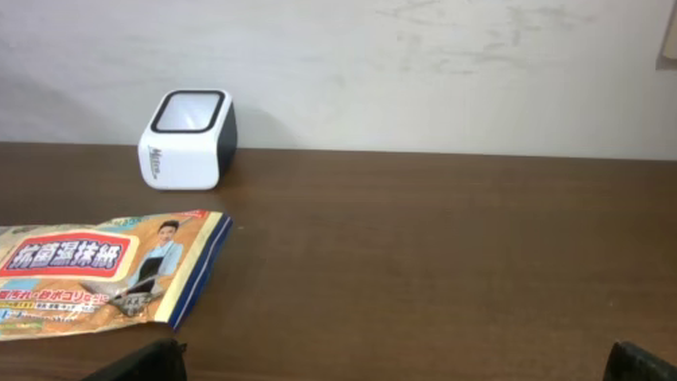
(1) After going 10 inches forward, am I still short of the packet @ (63,279)?
Solution: No
(2) I'm aiming for the packet @ (63,279): left or right from here?
Solution: Left
